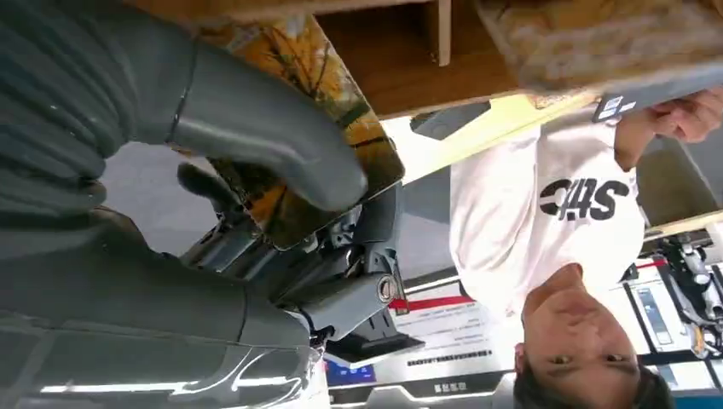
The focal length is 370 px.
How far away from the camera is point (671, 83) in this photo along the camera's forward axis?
41.8cm

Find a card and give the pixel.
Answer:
[335, 78]
